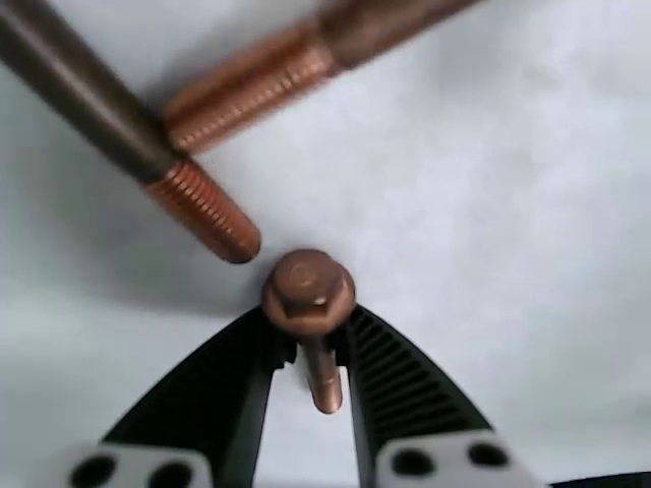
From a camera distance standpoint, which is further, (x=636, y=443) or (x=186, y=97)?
(x=636, y=443)

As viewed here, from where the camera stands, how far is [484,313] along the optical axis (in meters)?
0.127

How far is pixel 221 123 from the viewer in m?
0.072

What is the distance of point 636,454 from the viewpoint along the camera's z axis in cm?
21.9

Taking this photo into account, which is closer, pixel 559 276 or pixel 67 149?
pixel 67 149

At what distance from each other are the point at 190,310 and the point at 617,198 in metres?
0.104

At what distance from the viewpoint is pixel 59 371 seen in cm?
13.6

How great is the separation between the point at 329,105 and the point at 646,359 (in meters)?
0.142

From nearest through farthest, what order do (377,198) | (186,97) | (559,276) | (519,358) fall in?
1. (186,97)
2. (377,198)
3. (559,276)
4. (519,358)

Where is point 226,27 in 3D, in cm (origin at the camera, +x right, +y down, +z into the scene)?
(-1.5, -3.3, 7.0)

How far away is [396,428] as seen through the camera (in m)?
0.085

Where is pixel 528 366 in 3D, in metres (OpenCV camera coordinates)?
(0.066, 0.040, 0.150)

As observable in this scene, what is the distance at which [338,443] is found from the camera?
187 mm

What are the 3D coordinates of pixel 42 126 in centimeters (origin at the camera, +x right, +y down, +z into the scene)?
(-4.9, -2.0, 8.0)

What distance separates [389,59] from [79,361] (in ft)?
0.387

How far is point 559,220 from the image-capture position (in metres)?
0.103

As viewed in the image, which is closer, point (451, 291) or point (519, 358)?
point (451, 291)

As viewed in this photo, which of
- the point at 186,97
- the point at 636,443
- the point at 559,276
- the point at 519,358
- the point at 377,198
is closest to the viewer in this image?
the point at 186,97

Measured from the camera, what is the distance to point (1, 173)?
0.086m

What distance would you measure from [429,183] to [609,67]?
1.41 inches

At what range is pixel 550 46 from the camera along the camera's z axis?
75 mm

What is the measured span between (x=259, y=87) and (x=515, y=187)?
2.27 inches

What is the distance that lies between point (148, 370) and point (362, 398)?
0.252 ft
